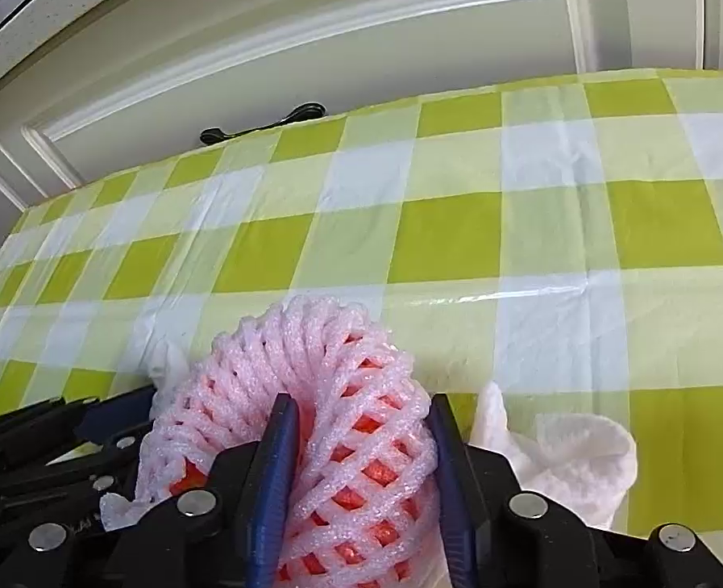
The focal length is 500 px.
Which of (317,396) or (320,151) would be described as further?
(320,151)

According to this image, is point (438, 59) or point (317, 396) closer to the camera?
point (317, 396)

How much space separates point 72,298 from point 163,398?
0.713ft

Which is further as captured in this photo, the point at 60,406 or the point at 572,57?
the point at 572,57

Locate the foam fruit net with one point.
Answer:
(309, 467)

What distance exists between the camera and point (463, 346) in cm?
21.0

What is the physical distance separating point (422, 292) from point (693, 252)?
131mm

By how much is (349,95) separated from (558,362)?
271 millimetres

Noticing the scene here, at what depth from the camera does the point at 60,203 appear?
491 mm

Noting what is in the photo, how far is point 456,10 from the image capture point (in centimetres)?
28.8

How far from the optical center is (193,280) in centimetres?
30.6

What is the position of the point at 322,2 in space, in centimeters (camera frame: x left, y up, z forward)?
(2.7, 20.3, 30.4)

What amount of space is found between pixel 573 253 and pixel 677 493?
11.7cm

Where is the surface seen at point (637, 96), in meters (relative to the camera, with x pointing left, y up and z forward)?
(-0.172, 0.122, 0.256)

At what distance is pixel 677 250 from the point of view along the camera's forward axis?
0.636 ft

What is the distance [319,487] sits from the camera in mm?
92

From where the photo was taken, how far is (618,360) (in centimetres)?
17.9

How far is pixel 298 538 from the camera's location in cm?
8.8
